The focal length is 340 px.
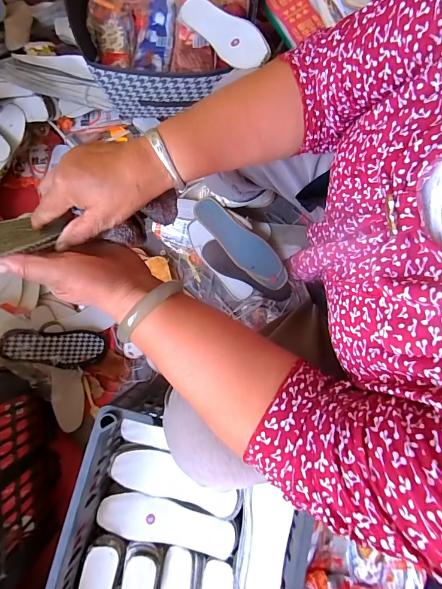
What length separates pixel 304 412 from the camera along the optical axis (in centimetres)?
28.2

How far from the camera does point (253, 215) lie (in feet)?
2.725

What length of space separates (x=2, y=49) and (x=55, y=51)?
0.377 ft

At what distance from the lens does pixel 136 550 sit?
2.100ft

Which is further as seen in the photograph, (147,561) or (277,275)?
(277,275)

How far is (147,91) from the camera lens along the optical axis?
597mm

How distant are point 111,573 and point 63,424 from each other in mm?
283

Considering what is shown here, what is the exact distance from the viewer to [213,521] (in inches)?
25.28

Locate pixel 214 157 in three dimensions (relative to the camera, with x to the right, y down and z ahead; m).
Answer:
(-0.006, -0.129, 0.301)

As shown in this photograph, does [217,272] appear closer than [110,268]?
No

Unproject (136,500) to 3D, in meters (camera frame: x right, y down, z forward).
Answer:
(-0.144, 0.348, 0.650)

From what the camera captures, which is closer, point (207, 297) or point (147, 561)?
point (147, 561)

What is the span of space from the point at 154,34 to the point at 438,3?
600 millimetres

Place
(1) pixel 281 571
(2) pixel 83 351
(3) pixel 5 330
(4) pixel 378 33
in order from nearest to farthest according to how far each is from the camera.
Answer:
(4) pixel 378 33 < (1) pixel 281 571 < (3) pixel 5 330 < (2) pixel 83 351

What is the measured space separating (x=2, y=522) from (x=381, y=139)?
79.3cm

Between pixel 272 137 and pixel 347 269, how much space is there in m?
0.148

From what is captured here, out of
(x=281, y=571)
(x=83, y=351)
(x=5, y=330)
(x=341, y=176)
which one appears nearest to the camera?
(x=341, y=176)

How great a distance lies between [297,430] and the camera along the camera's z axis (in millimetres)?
278

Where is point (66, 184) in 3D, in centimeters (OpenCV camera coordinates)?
(-12.8, -9.3, 27.5)

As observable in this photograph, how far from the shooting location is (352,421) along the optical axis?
25.5 cm

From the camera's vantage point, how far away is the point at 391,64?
236 mm

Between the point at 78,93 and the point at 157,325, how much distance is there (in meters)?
0.681

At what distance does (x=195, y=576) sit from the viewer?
0.659m
